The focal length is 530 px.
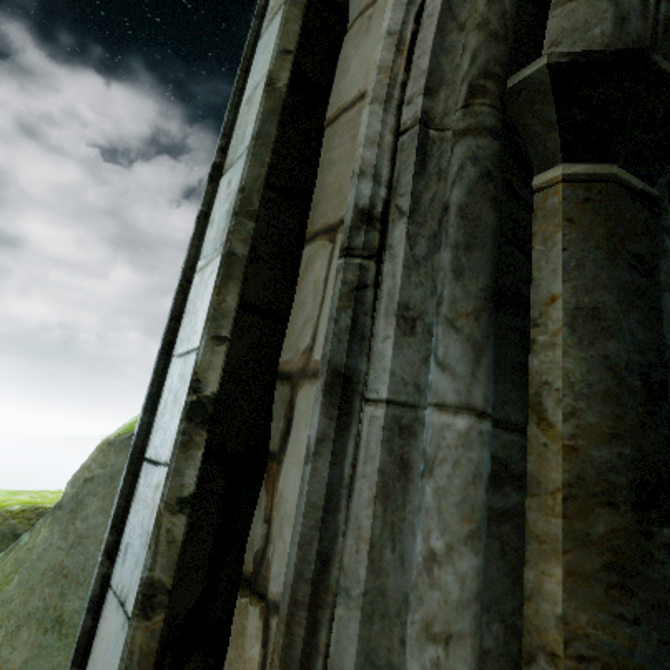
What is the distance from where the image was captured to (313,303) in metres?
1.24

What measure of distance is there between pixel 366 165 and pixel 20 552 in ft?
11.2

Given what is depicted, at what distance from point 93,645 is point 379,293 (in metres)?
1.25

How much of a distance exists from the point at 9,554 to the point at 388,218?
354cm

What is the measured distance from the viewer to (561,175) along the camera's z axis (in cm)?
89

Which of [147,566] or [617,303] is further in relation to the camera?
[147,566]

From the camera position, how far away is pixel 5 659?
119 inches

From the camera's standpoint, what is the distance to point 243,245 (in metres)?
1.32

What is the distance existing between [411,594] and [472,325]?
0.36 meters

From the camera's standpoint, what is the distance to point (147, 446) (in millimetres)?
1634

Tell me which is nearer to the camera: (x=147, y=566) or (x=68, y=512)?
(x=147, y=566)

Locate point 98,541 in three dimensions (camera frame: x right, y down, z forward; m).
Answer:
(-1.32, 1.12, 3.21)

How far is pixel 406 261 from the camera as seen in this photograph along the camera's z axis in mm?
915

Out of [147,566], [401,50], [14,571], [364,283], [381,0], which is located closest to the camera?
[364,283]

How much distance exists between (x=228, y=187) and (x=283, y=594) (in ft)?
3.99

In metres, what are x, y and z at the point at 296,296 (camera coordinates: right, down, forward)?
(-0.10, -0.10, 1.34)

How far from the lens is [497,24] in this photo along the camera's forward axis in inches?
35.6

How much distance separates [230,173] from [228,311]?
0.66m

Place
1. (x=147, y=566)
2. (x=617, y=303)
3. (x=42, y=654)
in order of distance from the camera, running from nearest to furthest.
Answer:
1. (x=617, y=303)
2. (x=147, y=566)
3. (x=42, y=654)

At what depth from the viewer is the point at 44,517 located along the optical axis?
3489 millimetres

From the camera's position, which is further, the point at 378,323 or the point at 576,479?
the point at 378,323

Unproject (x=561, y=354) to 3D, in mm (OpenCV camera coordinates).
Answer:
(350, 26, 829)

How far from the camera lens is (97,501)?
10.9 feet
